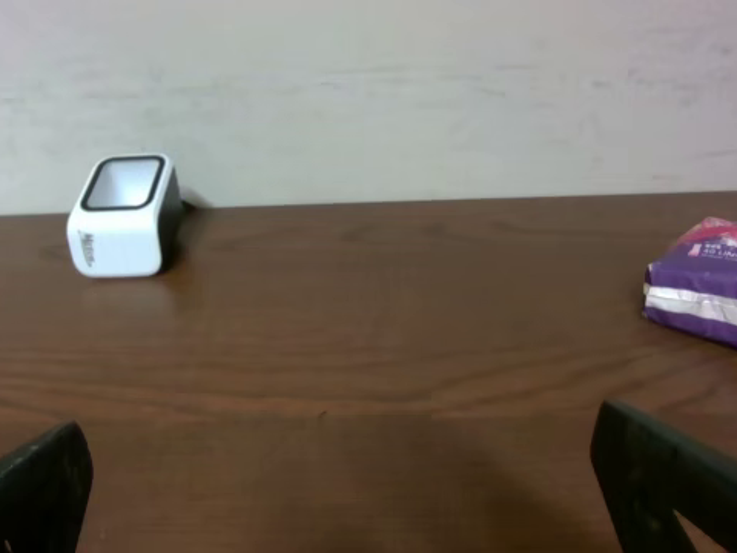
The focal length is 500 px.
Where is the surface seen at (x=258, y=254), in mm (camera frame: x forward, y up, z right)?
(511, 23, -115)

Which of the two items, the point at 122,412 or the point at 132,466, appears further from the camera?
the point at 122,412

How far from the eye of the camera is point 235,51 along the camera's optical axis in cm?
50.0

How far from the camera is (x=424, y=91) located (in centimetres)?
53.7

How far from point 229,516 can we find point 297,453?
0.174 ft

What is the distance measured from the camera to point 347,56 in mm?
511

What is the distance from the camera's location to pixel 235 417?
1.057ft

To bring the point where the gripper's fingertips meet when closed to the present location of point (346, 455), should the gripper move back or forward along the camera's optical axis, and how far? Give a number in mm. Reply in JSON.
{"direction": "forward", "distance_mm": 204}

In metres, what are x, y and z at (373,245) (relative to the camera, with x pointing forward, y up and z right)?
(0.525, 0.033, 0.005)

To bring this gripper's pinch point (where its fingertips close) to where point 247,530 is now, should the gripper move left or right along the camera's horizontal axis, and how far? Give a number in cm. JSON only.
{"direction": "left", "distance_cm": 5.5}

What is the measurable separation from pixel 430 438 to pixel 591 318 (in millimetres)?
188

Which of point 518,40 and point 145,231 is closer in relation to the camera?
point 145,231

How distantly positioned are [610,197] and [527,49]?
0.212 metres

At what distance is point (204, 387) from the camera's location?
1.134 ft

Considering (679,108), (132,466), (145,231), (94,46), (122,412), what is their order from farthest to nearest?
(679,108) → (94,46) → (145,231) → (122,412) → (132,466)

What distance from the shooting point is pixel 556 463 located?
29.6 cm

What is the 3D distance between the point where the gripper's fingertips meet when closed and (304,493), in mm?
202

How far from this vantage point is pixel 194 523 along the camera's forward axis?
25.8cm

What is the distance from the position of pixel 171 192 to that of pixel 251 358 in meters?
0.222

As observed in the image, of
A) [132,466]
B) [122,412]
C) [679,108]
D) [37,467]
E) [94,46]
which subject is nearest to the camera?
[37,467]

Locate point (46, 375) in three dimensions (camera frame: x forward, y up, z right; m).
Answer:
(0.354, -0.075, -0.241)

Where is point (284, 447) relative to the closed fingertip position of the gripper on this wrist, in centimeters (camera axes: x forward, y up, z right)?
(20.7, -7.0, -4.4)

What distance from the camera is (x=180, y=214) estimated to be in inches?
21.30

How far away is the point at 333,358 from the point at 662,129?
464 mm

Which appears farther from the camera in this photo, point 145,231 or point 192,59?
point 192,59

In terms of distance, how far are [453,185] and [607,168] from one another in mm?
177

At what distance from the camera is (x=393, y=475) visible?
286mm
